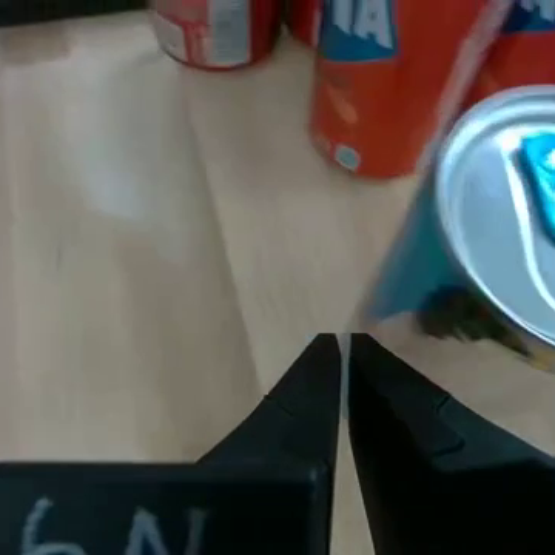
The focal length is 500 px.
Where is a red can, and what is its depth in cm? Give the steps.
Pixel: (218, 33)
Edge pixels: (156, 35), (276, 35)
Apparent span = 276 - 156 = 120 px
Real span ≈ 5.8 cm
Depth = focal length × real span / apparent span = 500 × 5.8 / 120 = 24.2 cm
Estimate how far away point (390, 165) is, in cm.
22.5
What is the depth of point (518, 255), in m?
0.092
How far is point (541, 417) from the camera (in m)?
0.201
